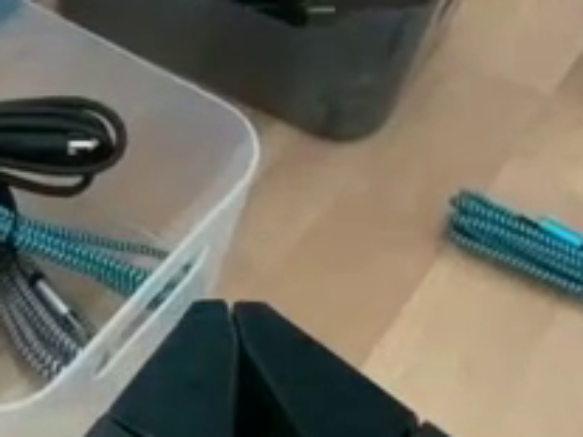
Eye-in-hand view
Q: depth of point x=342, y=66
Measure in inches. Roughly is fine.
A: Point x=342, y=66 sits about 15 in away.
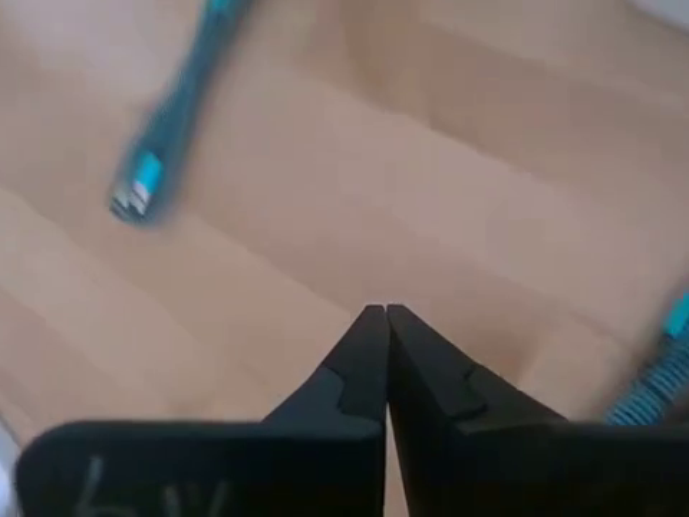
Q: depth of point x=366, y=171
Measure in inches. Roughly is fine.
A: Point x=366, y=171 sits about 9 in away.
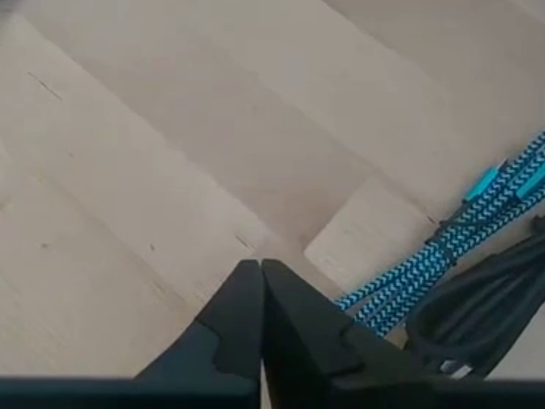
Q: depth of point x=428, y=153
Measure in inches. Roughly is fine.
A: Point x=428, y=153 sits about 8 in away.
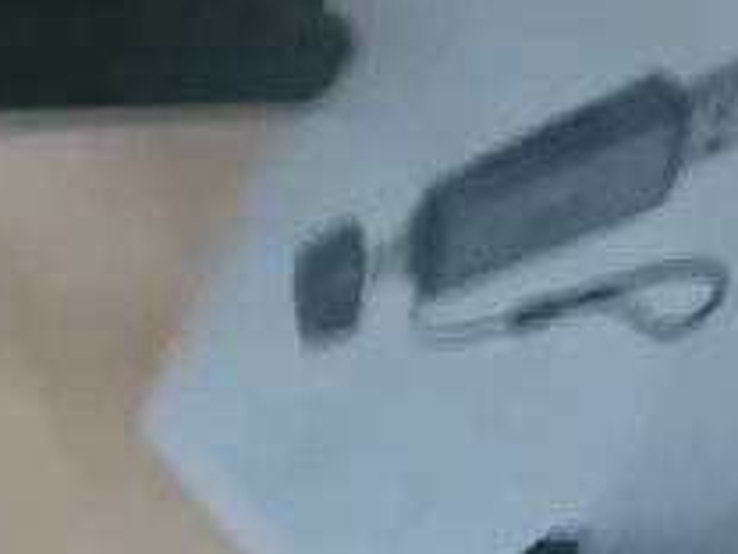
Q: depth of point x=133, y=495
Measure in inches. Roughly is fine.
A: Point x=133, y=495 sits about 7 in away.
